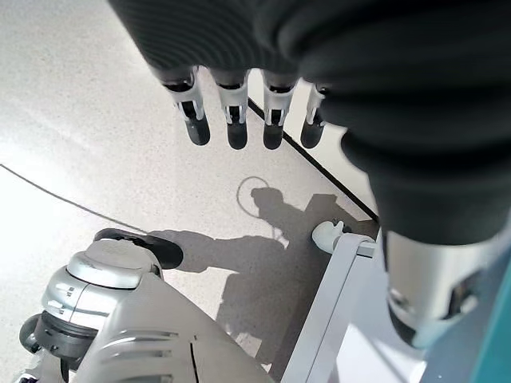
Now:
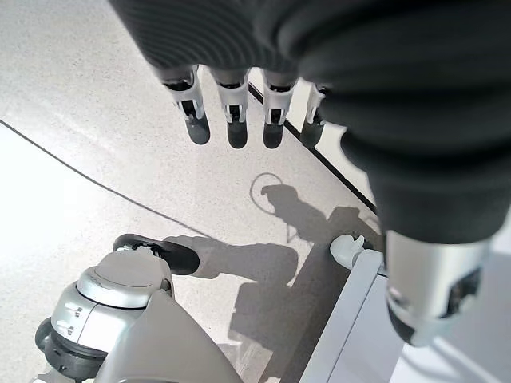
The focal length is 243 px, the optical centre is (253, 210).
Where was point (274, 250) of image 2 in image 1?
[259, 241]
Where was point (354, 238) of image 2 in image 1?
[334, 224]
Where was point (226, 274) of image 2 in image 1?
[211, 267]
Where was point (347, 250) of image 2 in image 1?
[328, 236]
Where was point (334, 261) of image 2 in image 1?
[316, 247]
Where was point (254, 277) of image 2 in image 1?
[240, 268]
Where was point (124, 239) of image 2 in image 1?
[105, 233]
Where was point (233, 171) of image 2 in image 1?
[213, 164]
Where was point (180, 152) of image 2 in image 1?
[157, 146]
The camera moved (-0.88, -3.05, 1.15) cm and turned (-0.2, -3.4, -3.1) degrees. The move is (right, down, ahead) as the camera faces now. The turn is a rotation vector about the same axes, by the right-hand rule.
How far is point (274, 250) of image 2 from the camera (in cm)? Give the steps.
Match in image 1: (259, 241)
Lens distortion: small
With the camera's turn undone = (259, 241) rotated by (0.2, 3.4, 3.1) degrees = (272, 241)
Shift in y = 241 - 250 = -9 px, too small to triangulate
Depth by eye ≈ 75.9 cm
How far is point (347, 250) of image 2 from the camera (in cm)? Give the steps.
Match in image 1: (328, 236)
Lens distortion: small
With the camera's turn undone = (328, 236) rotated by (0.2, 3.4, 3.1) degrees = (343, 240)
Shift in y = 240 - 250 = -10 px
Pixels from centre = 240 - 210 = 30 px
Depth = (focal length × move down - pixels from centre × move ahead) / shift = (243 × (-3.05) - 30 × 1.15) / (-10) = (-741.15 - 34.5) / (-10) = -775.65 / (-10) = 77.6 cm
